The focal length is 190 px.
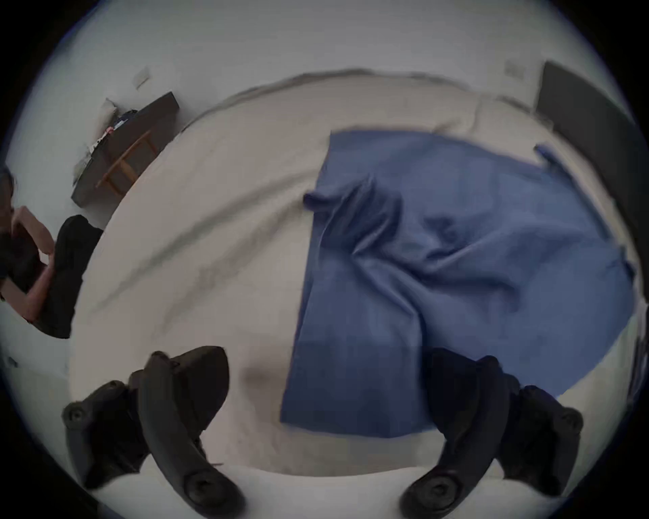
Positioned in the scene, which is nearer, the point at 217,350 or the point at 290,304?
the point at 217,350

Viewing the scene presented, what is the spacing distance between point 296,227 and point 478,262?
0.445 ft

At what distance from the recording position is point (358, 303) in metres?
0.108

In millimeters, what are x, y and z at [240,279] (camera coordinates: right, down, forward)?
(-63, 14, 135)

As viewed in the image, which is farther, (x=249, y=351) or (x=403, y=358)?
(x=249, y=351)

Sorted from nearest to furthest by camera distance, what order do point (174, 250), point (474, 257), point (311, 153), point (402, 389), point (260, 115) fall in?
point (402, 389) < point (474, 257) < point (174, 250) < point (311, 153) < point (260, 115)

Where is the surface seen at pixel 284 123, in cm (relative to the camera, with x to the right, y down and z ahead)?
(-7.2, -24.5, 28.2)

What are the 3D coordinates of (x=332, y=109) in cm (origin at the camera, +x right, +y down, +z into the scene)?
(1.5, -28.3, 28.8)

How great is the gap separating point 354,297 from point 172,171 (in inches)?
17.58

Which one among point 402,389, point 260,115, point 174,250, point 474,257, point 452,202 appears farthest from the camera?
point 260,115

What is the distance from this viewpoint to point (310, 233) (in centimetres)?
14.0

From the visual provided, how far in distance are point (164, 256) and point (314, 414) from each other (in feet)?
0.693

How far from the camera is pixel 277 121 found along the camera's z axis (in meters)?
0.294

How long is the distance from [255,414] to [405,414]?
3.39 inches

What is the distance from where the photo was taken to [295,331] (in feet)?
0.360

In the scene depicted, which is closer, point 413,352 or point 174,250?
point 413,352

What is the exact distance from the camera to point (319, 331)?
10.3 cm

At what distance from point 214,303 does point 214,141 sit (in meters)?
0.375

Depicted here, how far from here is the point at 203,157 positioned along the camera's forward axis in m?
0.280

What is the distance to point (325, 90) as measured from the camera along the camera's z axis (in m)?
0.394

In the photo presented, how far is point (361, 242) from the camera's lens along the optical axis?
5.00 inches

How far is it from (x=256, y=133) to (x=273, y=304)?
1.024ft

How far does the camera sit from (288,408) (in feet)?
0.283
